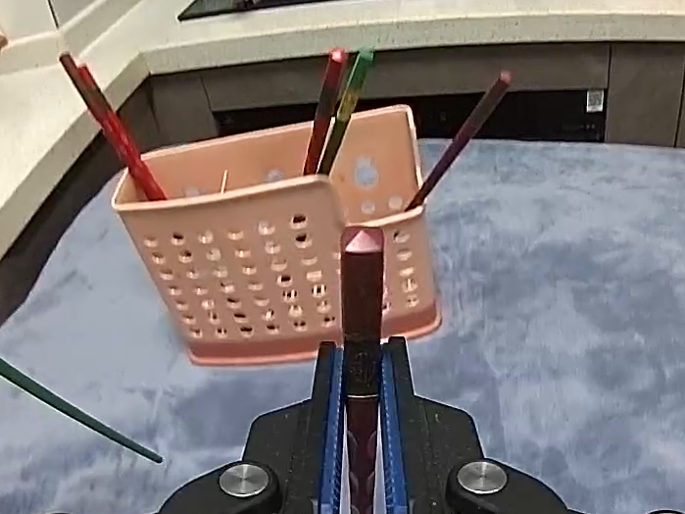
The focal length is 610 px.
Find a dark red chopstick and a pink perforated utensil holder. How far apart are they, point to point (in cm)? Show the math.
Dark red chopstick: pixel (79, 76), depth ≈ 36.0 cm
Pink perforated utensil holder: pixel (238, 253), depth ≈ 36.2 cm
Gap across the image ≈ 15.8 cm
Depth gap = 36.2 - 36.0 = 0.2 cm
Straight-line distance = √(gap across the image² + depth gap²) = √(15.8² + 0.2²) = 15.8 cm
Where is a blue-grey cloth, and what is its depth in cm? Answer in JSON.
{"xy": [646, 337], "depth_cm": 37.1}
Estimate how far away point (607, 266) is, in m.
0.432
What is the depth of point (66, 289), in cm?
51.2
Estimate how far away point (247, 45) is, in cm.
82.8
